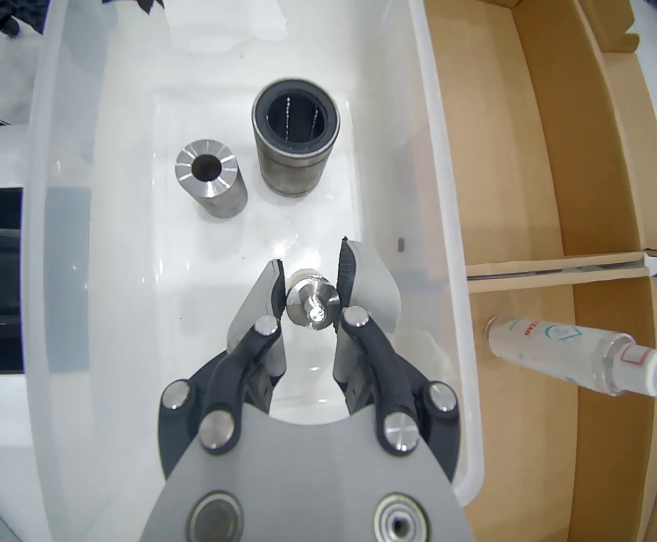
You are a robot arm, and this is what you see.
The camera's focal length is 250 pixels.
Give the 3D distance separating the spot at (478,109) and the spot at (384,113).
14.1 centimeters
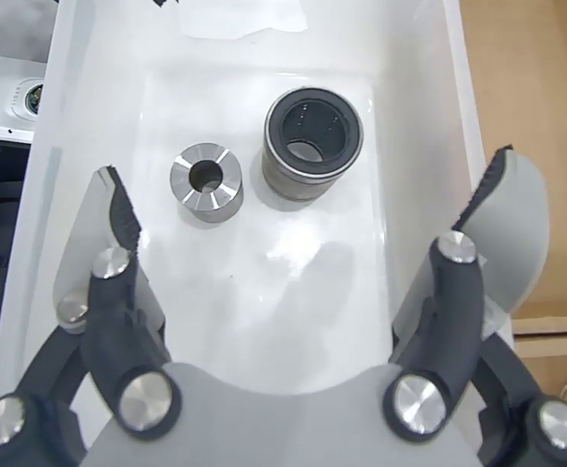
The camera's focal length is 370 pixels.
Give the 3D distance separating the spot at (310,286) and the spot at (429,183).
9.9 centimeters
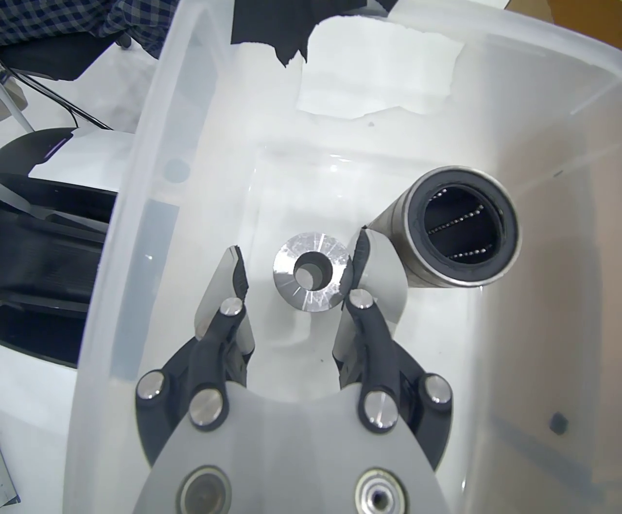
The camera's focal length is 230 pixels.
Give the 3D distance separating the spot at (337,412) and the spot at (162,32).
51.6 centimeters
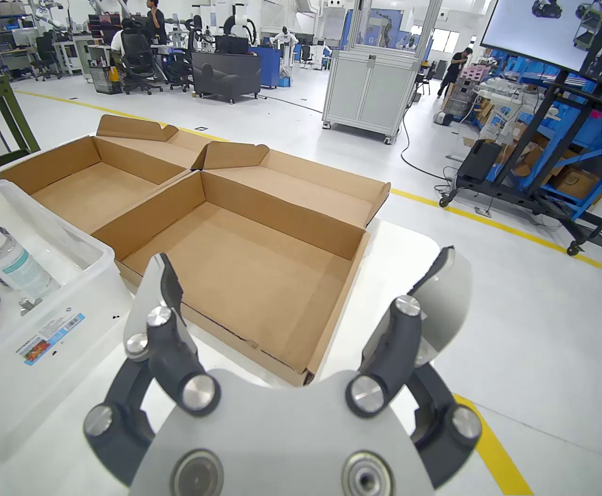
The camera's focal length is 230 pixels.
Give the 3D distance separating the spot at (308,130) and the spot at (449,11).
395.2 centimeters
